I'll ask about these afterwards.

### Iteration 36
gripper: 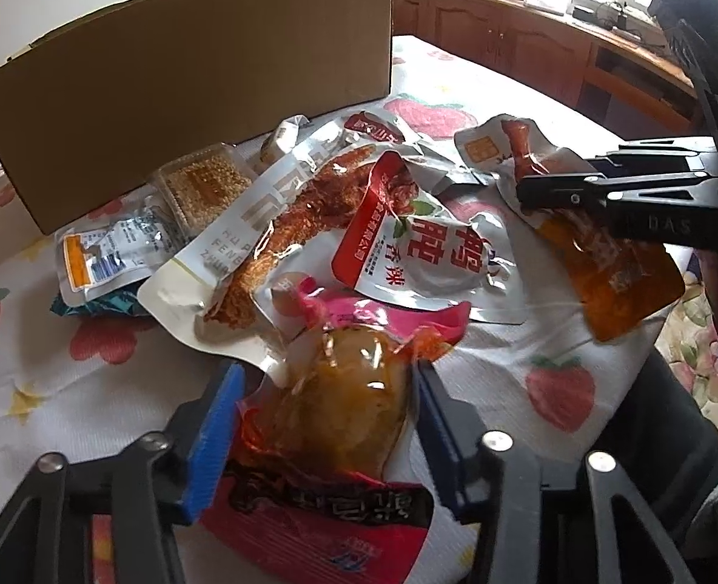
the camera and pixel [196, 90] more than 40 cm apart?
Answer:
no
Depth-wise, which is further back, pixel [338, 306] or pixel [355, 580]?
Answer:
pixel [338, 306]
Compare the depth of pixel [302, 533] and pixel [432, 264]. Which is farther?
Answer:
pixel [432, 264]
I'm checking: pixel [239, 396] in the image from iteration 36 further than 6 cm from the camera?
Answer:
yes
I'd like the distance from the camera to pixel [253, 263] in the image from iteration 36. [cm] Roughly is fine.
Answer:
about 14 cm

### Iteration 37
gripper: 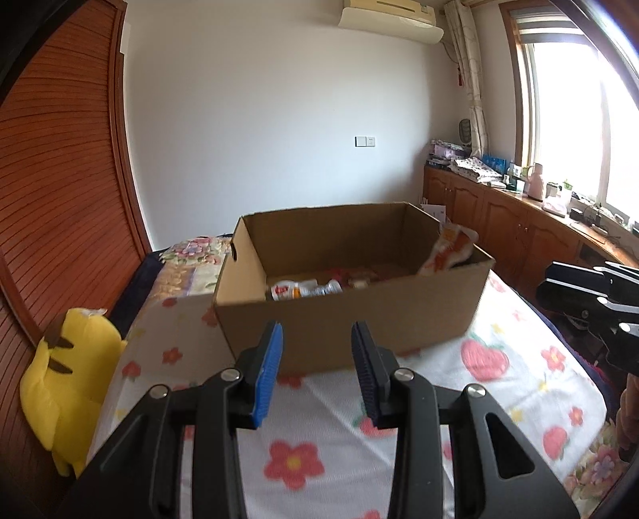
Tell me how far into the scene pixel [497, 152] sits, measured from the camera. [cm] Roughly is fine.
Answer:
about 141 cm
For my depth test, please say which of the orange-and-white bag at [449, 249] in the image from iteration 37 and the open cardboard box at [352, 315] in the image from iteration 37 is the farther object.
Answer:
the orange-and-white bag
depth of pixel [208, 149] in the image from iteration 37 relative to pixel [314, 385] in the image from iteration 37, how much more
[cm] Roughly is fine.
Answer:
about 134 cm
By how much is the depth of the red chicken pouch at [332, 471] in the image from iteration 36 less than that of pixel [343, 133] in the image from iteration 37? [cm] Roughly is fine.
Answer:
162 cm
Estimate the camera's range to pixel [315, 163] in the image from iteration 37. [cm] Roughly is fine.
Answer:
about 181 cm
